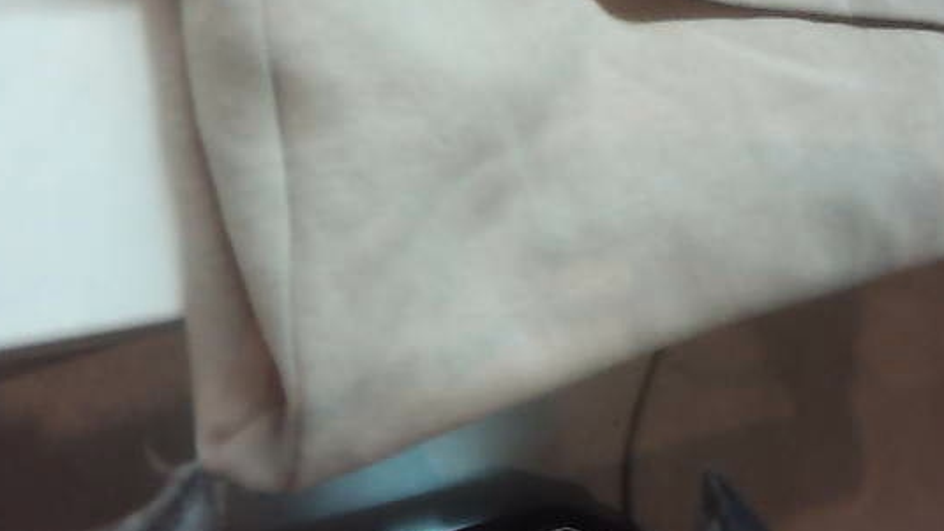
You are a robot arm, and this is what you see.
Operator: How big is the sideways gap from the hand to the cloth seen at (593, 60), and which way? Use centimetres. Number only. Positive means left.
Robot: -2.2
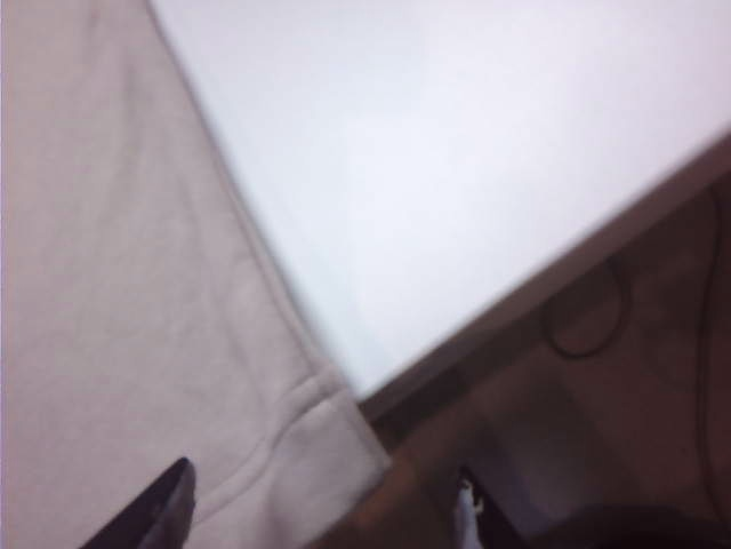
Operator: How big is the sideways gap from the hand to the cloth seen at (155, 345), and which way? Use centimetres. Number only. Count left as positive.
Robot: 5.6
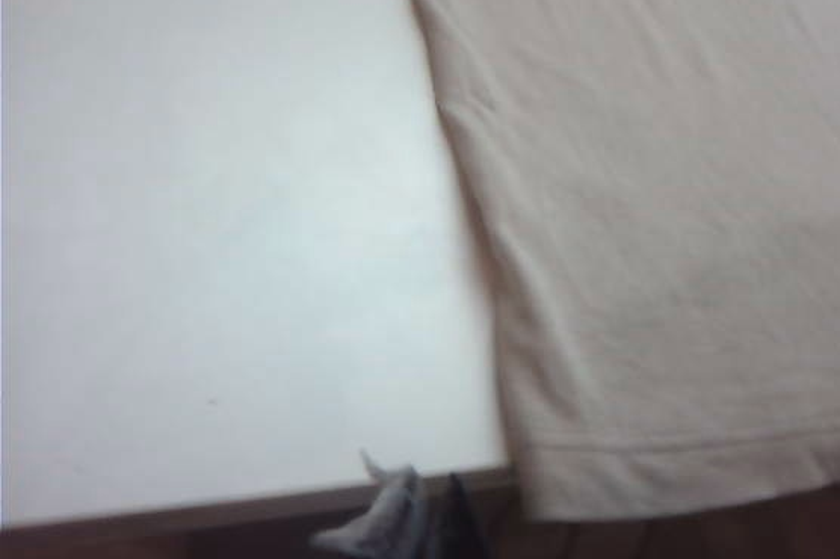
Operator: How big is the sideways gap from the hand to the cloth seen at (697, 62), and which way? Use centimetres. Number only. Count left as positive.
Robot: -11.4
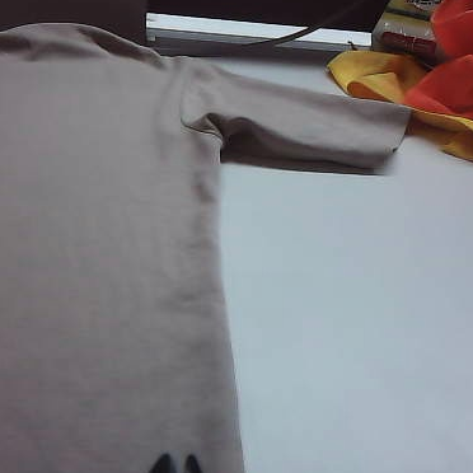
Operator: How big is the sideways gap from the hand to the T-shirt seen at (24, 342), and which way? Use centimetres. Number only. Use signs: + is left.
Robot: 9.5
